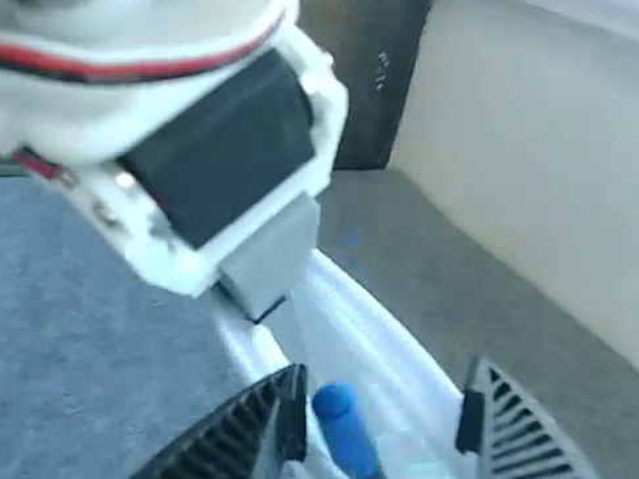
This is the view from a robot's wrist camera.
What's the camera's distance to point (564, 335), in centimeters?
46.4 centimeters or so.
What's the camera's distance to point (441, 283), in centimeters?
49.4 centimeters or so.
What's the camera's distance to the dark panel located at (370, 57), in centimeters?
69.5 centimeters or so.
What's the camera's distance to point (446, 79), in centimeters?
64.3 centimeters or so.
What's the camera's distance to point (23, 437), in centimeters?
30.4 centimeters or so.
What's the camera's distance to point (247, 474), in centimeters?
9.5 centimeters or so.
